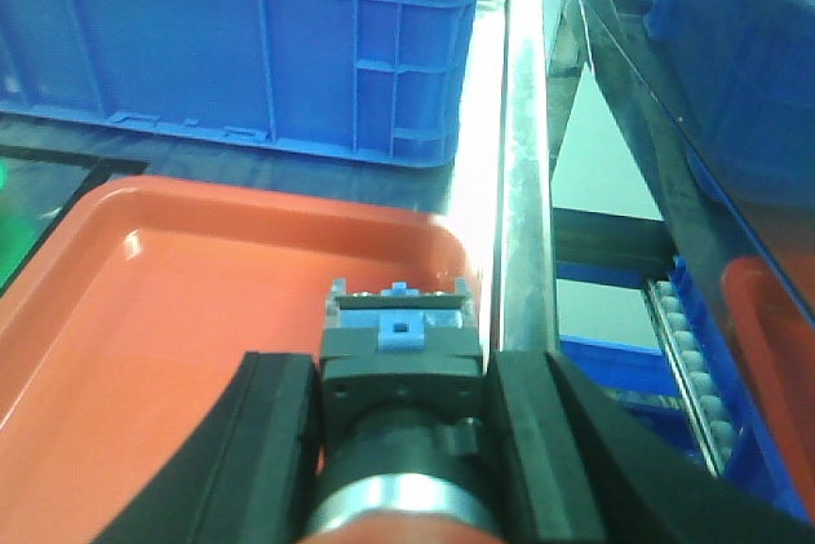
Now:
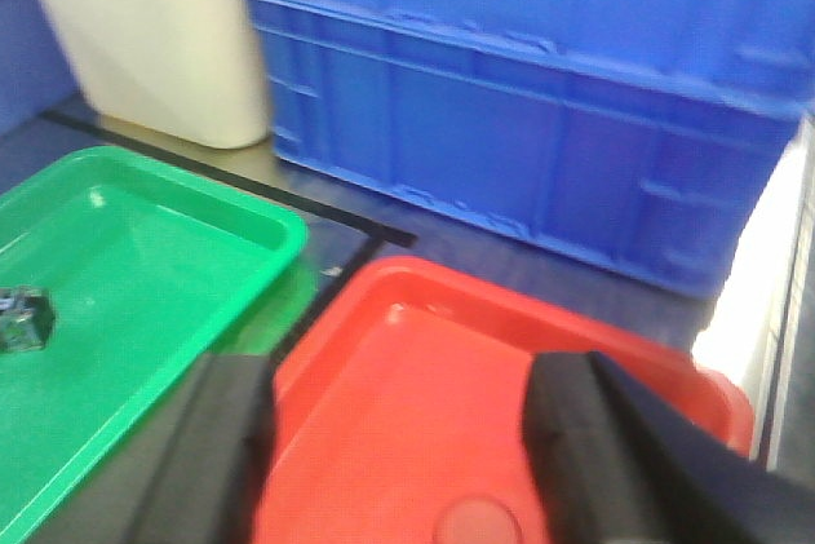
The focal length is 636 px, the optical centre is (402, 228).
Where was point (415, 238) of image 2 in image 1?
[145, 164]
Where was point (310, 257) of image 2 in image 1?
[21, 203]
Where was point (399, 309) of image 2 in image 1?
[136, 235]
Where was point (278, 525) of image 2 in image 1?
[14, 479]
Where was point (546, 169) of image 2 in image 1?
[266, 63]
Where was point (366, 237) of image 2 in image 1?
[87, 172]
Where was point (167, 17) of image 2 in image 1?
out of view
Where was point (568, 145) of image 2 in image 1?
[280, 32]
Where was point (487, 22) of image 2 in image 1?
out of view
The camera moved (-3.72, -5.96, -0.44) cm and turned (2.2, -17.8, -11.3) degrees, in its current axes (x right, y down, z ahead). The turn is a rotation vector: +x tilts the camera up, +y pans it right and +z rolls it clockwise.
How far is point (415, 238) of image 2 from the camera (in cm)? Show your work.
In image 1: (145, 164)
Lens distortion: small
Corrected for the turn = (145, 164) rotated by (-2.2, 17.8, 11.3) degrees = (368, 165)
Shift in y = 165 - 238 = -73 px
Pixels from centre = 165 - 228 = -63 px
Depth = (focal length · move down - pixels from centre · move ahead) / shift = (636 · (-5.96) - (-63) · (-0.44)) / (-73) = (-3790.56 - 27.72) / (-73) = -3818.28 / (-73) = 52.3 cm
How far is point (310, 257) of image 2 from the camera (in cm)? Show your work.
In image 1: (21, 203)
Lens distortion: small
Corrected for the turn = (21, 203) rotated by (-2.2, 17.8, 11.3) degrees = (261, 182)
Shift in y = 182 - 257 = -75 px
Pixels from centre = 182 - 228 = -46 px
Depth = (focal length · move down - pixels from centre · move ahead) / shift = (636 · (-5.96) - (-46) · (-0.44)) / (-75) = (-3790.56 - 20.24) / (-75) = -3810.8 / (-75) = 50.8 cm
